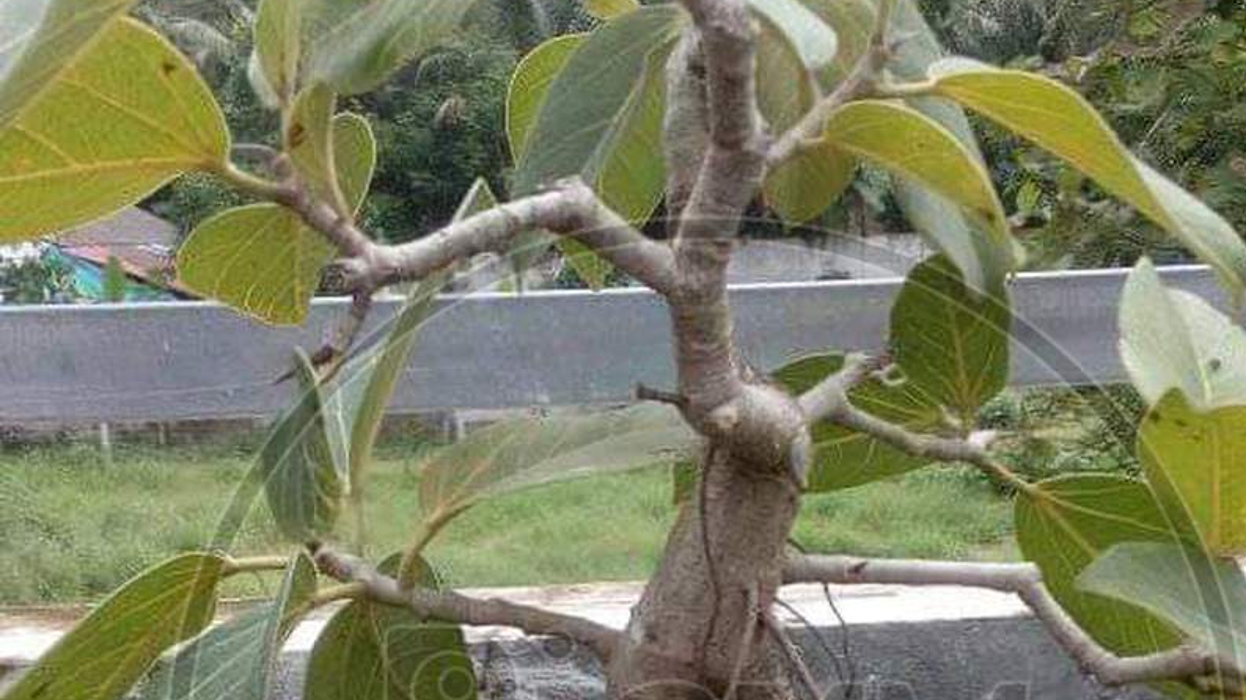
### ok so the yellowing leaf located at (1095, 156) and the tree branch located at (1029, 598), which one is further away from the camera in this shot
The tree branch

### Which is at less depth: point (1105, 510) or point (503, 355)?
Point (1105, 510)

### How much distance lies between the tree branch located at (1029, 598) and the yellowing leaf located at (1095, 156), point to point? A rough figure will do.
21 centimeters

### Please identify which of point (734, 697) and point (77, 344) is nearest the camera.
Point (734, 697)

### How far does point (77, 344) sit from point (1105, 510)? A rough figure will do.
59 centimeters

